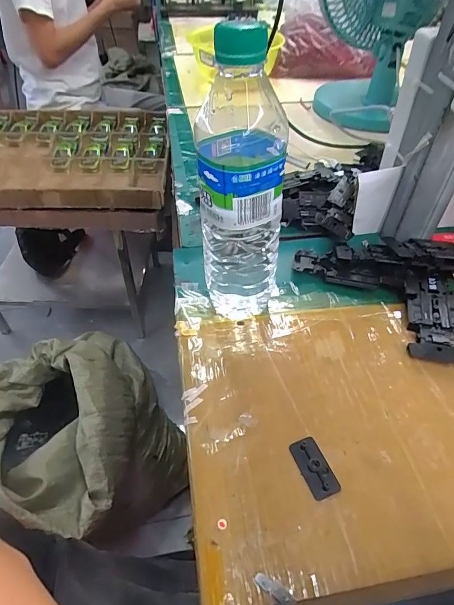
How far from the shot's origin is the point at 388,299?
1.272 ft

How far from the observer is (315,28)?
801 millimetres

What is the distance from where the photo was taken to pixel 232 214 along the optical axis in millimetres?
282

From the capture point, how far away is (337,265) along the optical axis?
409 millimetres

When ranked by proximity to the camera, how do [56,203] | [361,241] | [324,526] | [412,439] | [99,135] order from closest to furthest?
[324,526] → [412,439] → [361,241] → [56,203] → [99,135]

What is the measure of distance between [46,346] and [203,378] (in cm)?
65.2

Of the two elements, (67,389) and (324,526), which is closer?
(324,526)

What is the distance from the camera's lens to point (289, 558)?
0.23m

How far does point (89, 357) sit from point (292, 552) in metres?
0.63

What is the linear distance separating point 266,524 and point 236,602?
45 mm

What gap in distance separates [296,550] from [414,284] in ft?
0.88

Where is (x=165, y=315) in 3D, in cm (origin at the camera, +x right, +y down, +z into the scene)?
(-22.1, 4.5, 138.4)

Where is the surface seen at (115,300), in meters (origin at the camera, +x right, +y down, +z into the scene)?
(-0.358, -0.006, 1.240)

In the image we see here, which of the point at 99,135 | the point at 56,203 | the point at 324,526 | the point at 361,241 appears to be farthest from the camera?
the point at 99,135

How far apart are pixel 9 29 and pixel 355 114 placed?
1067mm

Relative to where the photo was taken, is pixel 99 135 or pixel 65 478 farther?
pixel 99 135

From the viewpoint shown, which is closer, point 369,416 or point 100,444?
point 369,416

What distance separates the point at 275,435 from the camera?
289 mm

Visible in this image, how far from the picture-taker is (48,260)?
4.767ft

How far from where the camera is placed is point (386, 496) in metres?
0.26

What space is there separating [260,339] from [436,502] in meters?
0.17

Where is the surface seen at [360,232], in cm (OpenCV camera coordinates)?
(15.8, -8.3, 45.7)

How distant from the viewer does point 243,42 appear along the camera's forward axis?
24.2 centimetres
